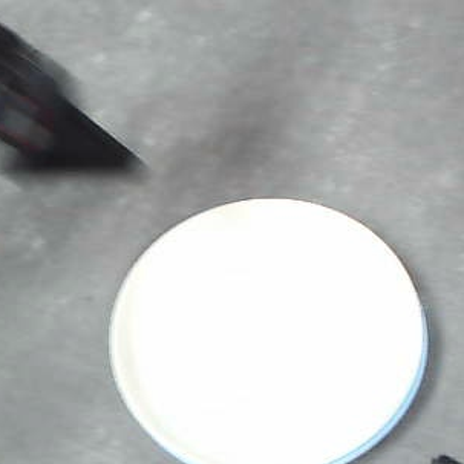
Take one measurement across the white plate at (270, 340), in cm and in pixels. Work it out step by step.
True size ≈ 21.2 cm
Opposite edges: (111, 340), (426, 340)
Size in the image = 426 - 111 = 315 px
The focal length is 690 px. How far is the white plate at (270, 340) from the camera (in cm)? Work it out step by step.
Distance = focal length · true size / size in the image = 690 · 21.2 / 315 = 46.4 cm
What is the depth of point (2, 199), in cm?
60.0
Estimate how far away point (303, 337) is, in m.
0.47
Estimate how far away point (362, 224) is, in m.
0.52
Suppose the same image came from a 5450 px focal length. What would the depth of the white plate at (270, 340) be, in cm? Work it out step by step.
Distance = focal length · true size / size in the image = 5450 · 21.2 / 315 = 366.8 cm
